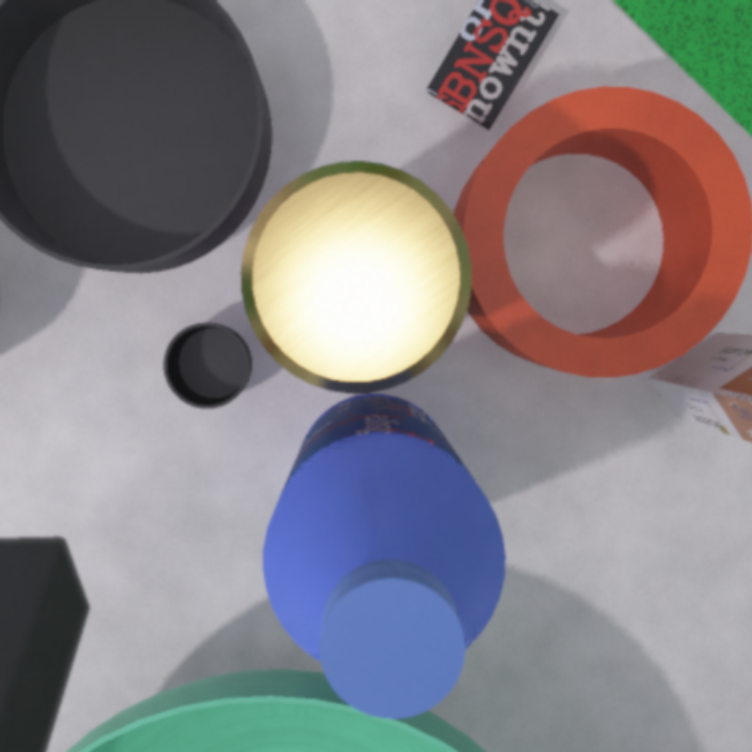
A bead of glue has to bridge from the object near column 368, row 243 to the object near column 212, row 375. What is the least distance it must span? About 1.8 centimeters.
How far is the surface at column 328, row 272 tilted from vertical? About 90 degrees.
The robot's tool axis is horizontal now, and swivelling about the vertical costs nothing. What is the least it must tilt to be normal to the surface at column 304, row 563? About 29 degrees.
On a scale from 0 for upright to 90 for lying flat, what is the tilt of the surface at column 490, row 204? About 90 degrees.
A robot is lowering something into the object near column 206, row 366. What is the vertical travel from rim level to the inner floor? About 1.8 centimeters.
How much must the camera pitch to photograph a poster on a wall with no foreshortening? About 85 degrees.
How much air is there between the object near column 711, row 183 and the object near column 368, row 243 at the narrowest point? About 0.8 centimeters.
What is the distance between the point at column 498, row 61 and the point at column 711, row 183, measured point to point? About 9.8 centimeters.
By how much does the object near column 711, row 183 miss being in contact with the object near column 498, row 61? About 0.7 centimeters.
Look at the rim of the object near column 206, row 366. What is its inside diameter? About 3.3 centimeters.
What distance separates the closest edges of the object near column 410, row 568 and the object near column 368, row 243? About 1.2 centimeters.
